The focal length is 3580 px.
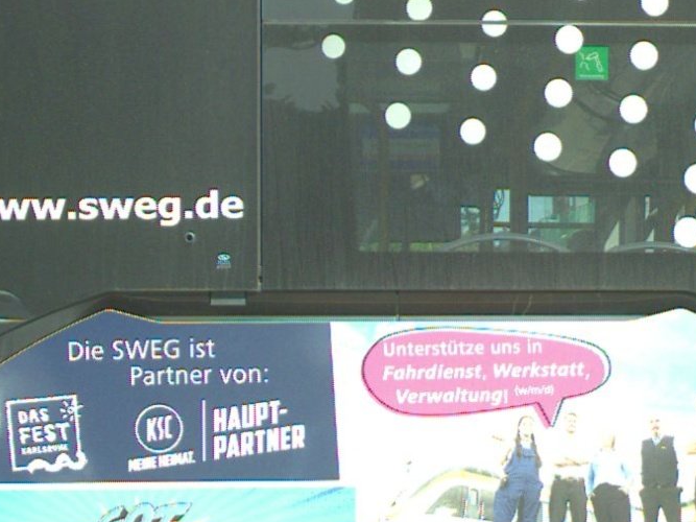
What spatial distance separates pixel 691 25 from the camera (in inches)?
357

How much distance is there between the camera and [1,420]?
915cm

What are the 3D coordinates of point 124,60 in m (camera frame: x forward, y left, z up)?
(9.09, 0.56, 0.50)

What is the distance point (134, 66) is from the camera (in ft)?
29.8

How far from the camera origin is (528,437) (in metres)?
9.02

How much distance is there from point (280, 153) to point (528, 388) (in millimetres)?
860

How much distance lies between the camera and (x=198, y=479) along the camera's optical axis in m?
9.09

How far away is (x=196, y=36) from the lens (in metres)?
9.14

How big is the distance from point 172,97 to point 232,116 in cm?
16

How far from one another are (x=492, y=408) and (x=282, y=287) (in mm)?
781

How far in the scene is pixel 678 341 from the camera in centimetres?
906

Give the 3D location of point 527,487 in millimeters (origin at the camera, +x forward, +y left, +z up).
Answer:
(9036, -454, -569)

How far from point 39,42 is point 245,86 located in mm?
531

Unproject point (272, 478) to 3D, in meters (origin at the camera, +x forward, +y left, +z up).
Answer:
(9.06, 0.19, -0.55)

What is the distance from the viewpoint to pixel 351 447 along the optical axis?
356 inches

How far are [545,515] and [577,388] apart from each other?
13.0 inches

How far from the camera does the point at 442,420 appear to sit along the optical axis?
31.0 ft

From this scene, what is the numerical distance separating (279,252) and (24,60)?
81cm
